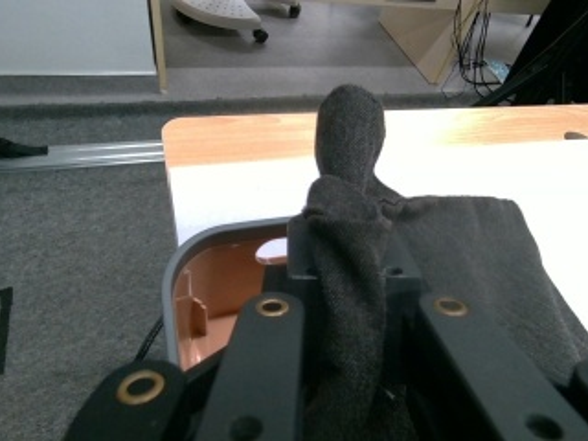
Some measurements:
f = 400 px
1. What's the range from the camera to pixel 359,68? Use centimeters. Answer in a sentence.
The z-distance from the camera to pixel 359,68 is 173.5 centimeters.
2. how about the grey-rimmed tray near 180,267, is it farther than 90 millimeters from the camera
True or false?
True
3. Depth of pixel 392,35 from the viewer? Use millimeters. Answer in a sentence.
The distance between the lens and pixel 392,35 is 1986 millimeters.
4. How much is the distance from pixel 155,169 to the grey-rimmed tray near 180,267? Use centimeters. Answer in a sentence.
As the crow flies, pixel 155,169 to the grey-rimmed tray near 180,267 is 105.6 centimeters.
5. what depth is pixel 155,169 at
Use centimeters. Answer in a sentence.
The estimated depth of pixel 155,169 from the camera is 118.1 centimeters.
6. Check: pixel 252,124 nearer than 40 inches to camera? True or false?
True
